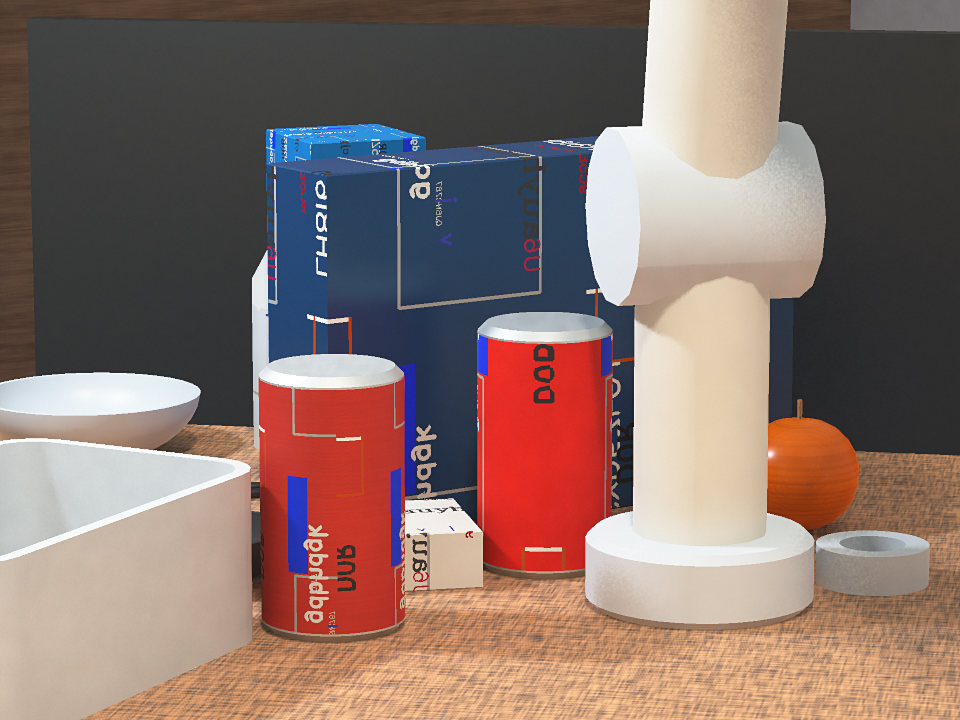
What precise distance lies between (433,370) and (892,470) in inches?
12.32

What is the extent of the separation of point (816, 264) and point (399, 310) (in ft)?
0.798

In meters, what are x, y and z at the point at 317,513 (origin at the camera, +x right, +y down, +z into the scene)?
(-0.073, 0.069, 1.492)

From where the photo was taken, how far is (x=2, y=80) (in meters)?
4.728

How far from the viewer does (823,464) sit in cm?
169.3

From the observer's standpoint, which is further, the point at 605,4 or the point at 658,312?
the point at 605,4

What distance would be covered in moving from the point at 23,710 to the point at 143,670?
0.289 feet

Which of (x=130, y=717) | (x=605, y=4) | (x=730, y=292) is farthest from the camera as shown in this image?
(x=605, y=4)

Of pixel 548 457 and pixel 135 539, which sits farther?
pixel 548 457

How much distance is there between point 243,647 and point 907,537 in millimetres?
341

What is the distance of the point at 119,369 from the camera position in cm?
227.8

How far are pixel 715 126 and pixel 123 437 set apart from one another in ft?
1.608

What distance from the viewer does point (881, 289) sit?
216.6cm

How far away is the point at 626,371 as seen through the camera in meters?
1.758

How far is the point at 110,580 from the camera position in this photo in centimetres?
139.9

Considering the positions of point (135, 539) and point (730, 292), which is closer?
point (135, 539)

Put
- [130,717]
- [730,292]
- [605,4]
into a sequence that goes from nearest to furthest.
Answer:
[130,717], [730,292], [605,4]

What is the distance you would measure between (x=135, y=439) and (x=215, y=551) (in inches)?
15.54

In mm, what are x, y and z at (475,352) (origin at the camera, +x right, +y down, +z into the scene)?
(-2, -4, 1701)

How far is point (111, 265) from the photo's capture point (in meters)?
2.265

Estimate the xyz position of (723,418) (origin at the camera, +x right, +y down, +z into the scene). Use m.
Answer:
(0.112, 0.027, 1.529)

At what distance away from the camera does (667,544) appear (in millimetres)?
1543

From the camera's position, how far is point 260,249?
2.243 m
